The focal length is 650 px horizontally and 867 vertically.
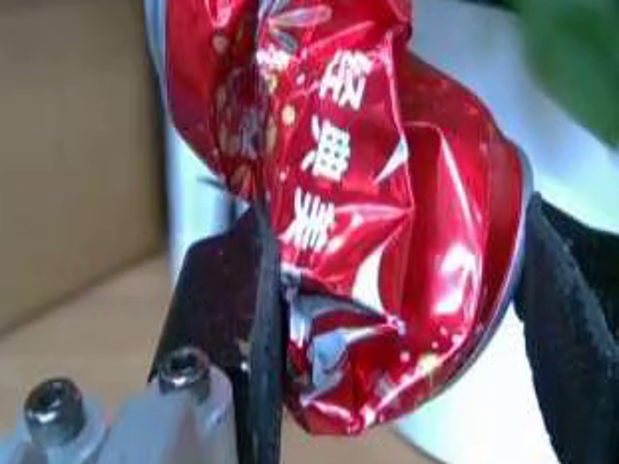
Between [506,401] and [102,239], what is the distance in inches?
25.09

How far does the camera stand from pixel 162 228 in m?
1.081

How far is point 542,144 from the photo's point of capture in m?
0.555

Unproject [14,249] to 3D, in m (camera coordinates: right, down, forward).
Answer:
(-0.417, 0.019, 0.911)

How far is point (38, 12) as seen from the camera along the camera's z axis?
2.795 feet

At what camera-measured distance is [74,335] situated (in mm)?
950

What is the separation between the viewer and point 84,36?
2.964 ft

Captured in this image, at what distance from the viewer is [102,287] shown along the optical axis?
1031 mm

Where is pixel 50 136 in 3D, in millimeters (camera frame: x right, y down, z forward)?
(-365, -101, 907)

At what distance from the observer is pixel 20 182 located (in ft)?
2.933

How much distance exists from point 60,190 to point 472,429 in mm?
628

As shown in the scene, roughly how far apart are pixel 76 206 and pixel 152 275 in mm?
160

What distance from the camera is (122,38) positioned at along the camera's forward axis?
3.103ft

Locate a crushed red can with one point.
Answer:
(337, 122)
